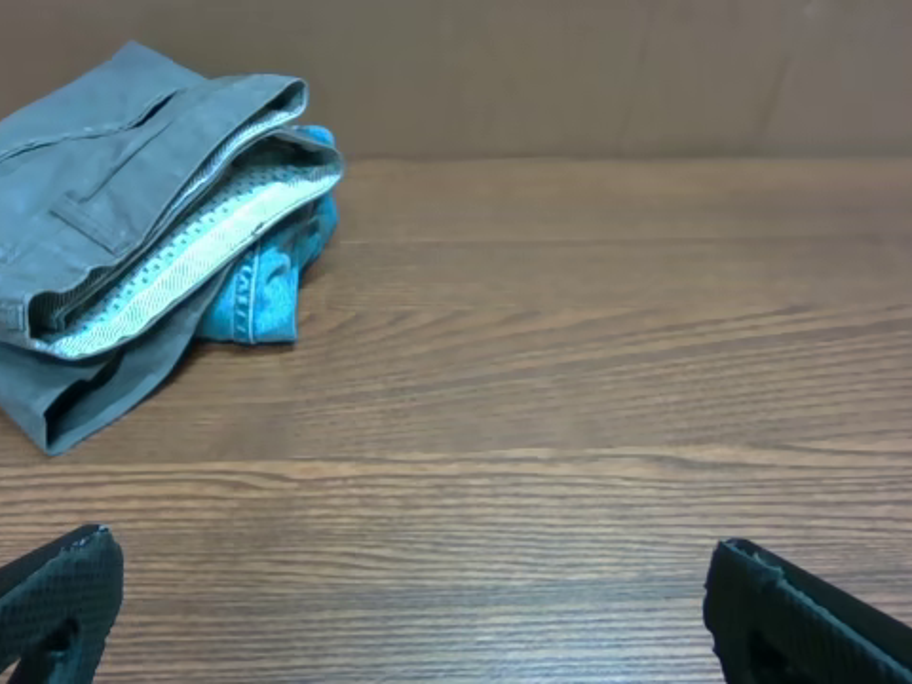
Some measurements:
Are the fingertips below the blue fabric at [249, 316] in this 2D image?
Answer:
Yes.
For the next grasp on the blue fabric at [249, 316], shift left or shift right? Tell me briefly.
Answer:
The blue fabric at [249, 316]? left.
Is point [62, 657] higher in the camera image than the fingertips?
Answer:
No.
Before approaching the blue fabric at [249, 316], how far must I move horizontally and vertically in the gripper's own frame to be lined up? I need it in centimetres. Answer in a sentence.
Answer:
Go 9.9 cm left and 7.2 cm down.
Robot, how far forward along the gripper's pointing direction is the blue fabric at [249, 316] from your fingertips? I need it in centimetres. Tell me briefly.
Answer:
Roughly 26.0 cm.
